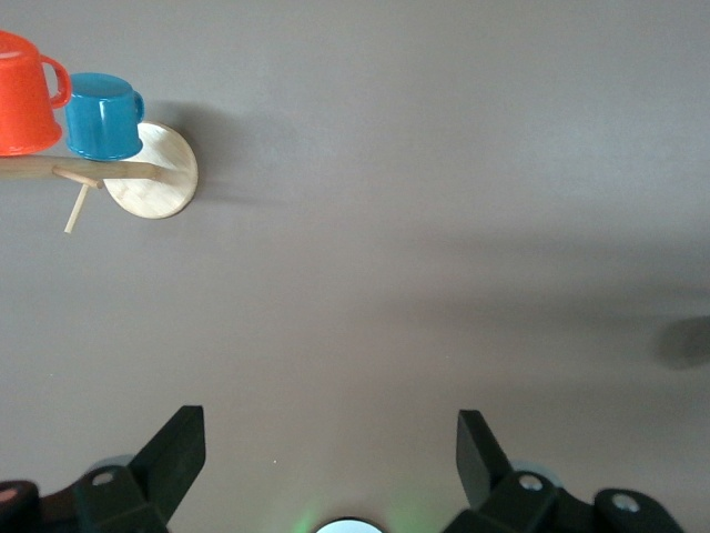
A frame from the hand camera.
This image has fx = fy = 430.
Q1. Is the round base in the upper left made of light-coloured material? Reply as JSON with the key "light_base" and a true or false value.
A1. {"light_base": true}

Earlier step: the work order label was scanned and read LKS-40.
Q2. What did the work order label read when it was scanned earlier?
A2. The work order label read LKS-40.

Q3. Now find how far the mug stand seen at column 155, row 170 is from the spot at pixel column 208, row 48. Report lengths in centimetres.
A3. Around 17.7 centimetres.

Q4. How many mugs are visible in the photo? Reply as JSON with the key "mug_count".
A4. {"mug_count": 2}

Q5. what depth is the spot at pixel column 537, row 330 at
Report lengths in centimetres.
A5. Around 64.2 centimetres.

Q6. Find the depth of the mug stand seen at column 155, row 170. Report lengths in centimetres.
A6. Around 58.8 centimetres.

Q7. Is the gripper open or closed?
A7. The gripper is open.

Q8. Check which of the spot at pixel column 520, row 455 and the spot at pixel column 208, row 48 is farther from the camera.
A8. The spot at pixel column 520, row 455.

